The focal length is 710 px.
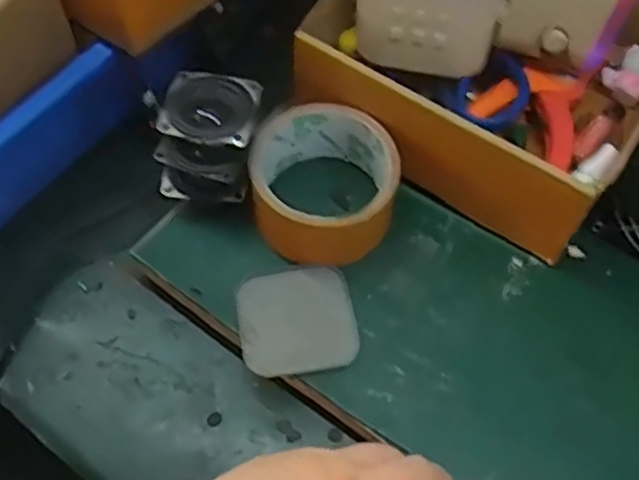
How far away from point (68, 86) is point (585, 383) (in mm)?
352

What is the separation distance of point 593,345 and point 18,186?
14.43 inches

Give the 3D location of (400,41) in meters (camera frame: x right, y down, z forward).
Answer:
(0.051, -0.124, 0.442)

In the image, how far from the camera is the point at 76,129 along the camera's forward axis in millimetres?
471

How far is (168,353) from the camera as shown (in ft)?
1.392

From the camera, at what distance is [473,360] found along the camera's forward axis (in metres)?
0.399

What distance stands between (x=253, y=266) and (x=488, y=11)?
20.7cm

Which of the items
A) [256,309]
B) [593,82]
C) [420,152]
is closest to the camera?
[256,309]

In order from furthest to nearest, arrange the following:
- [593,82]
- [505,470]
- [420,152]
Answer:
[593,82] → [420,152] → [505,470]

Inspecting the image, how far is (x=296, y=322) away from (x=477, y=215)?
0.134 m

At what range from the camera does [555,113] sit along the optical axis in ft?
1.470

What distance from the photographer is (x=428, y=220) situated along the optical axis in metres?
0.443

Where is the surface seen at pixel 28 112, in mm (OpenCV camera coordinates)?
(-174, -76, 420)

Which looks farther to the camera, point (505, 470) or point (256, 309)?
point (256, 309)

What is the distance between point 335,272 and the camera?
1.390ft

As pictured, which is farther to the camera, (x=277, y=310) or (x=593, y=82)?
(x=593, y=82)

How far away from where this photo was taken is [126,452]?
0.390m

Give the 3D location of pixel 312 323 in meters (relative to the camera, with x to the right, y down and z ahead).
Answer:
(-0.004, 0.048, 0.404)

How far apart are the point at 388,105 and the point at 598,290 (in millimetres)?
169

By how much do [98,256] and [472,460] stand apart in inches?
10.31

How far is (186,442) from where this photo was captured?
0.394 metres

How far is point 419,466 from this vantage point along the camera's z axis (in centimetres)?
29.7
